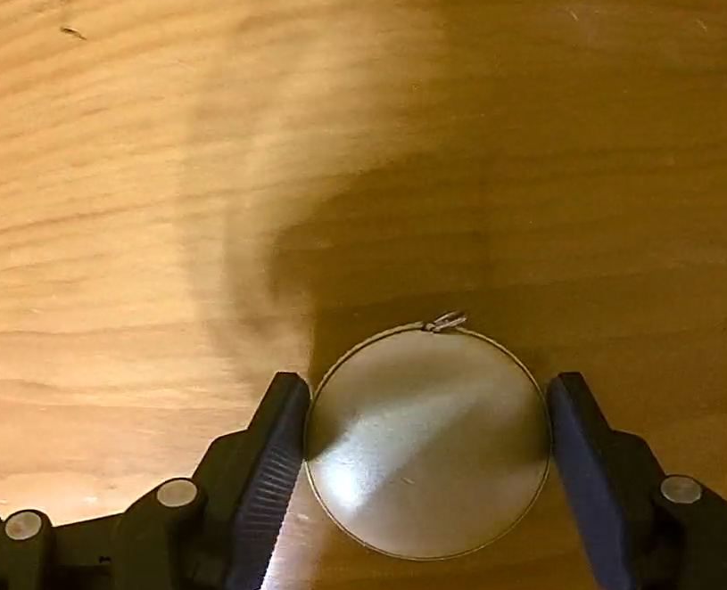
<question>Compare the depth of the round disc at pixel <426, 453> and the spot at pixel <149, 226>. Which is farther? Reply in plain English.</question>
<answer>Comparing the spot at pixel <149, 226> and the round disc at pixel <426, 453>, the more distant object is the spot at pixel <149, 226>.</answer>
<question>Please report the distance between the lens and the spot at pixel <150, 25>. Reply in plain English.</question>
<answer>The spot at pixel <150, 25> is at a depth of 5.5 inches.</answer>
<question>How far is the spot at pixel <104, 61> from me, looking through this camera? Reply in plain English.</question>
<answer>In this image, the depth of the spot at pixel <104, 61> is roughly 5.5 inches.</answer>
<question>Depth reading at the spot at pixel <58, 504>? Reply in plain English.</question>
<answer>The camera depth at the spot at pixel <58, 504> is 5.7 inches.</answer>
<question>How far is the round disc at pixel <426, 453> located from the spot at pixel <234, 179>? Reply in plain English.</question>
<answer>Straight-line distance, the round disc at pixel <426, 453> to the spot at pixel <234, 179>: 3.2 inches.</answer>
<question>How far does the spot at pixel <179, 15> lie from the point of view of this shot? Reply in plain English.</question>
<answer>The spot at pixel <179, 15> lies at roughly 5.4 inches from the camera.</answer>
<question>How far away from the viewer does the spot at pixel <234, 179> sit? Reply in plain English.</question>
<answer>The spot at pixel <234, 179> is at a depth of 5.4 inches.</answer>
